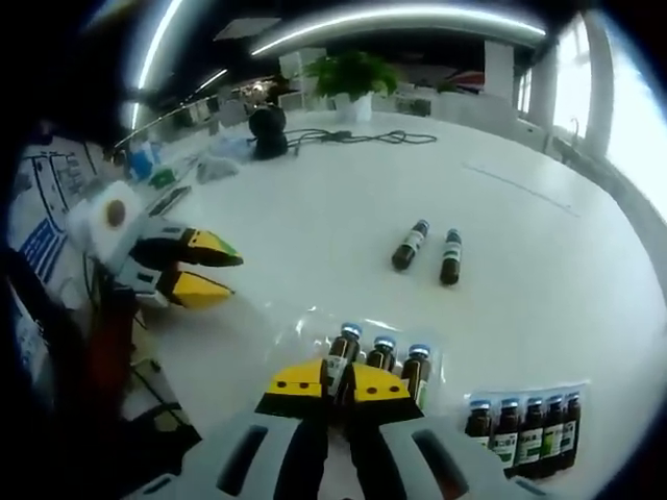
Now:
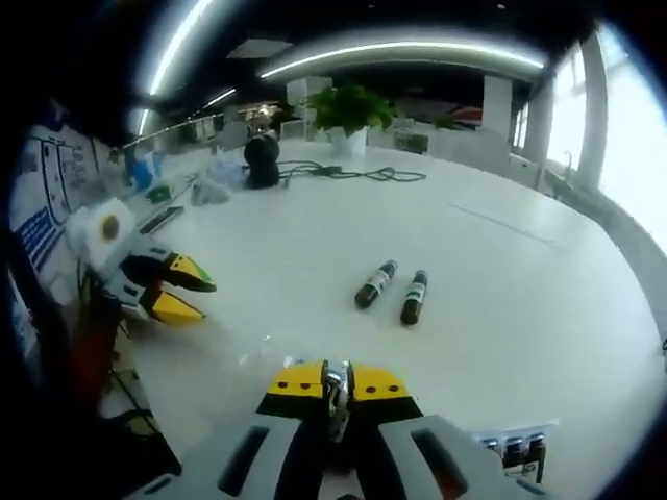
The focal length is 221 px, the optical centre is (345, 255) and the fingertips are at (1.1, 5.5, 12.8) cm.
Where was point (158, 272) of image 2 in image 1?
[175, 252]
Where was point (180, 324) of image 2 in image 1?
[205, 305]
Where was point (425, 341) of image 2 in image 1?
[466, 300]
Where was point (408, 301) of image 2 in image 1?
[445, 260]
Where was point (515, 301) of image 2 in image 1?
[542, 261]
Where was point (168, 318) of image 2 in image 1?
[190, 300]
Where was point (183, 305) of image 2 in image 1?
[208, 283]
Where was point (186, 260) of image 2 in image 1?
[205, 235]
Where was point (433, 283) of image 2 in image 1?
[466, 242]
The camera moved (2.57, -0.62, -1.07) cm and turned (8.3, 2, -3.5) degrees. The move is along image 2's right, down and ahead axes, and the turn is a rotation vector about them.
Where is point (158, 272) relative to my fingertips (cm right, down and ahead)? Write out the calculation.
Match in image 1: (175, 252)
Lens distortion: too large to triangulate
Depth ≈ 16.6 cm
Right of the camera ≈ -19.2 cm
Down from the camera ≈ 1.7 cm
Offset = (right, down, depth) − fingertips = (-19.2, 1.7, 16.6) − (1.1, 5.5, 12.8) = (-20.3, -3.8, 3.8) cm
If I closed now, would that point be between the fingertips? no
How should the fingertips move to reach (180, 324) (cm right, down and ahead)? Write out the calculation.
Match in image 1: (205, 305)
Lens distortion: too large to triangulate
Depth ≈ 14.9 cm
Right of the camera ≈ -14.7 cm
Down from the camera ≈ 6.1 cm
Offset = (right, down, depth) − fingertips = (-14.7, 6.1, 14.9) − (1.1, 5.5, 12.8) = (-15.8, 0.6, 2.1) cm
If I closed now, would that point be between the fingertips? no
